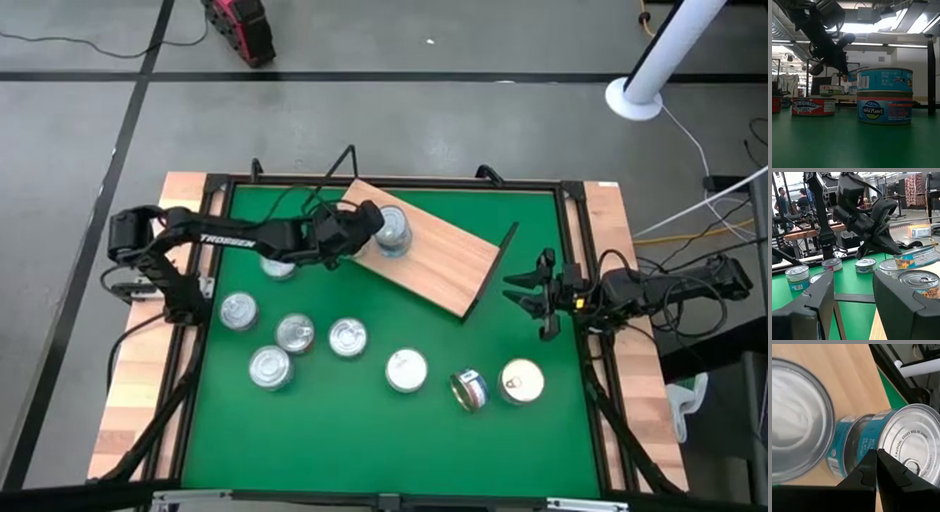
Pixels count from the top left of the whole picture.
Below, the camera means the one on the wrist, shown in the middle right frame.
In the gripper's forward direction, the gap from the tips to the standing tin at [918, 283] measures 8 in.
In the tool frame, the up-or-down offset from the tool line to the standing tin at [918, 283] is 5 in down.
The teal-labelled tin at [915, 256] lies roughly 10 in from the fingertips.
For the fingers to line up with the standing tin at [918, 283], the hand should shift 6 in to the right.
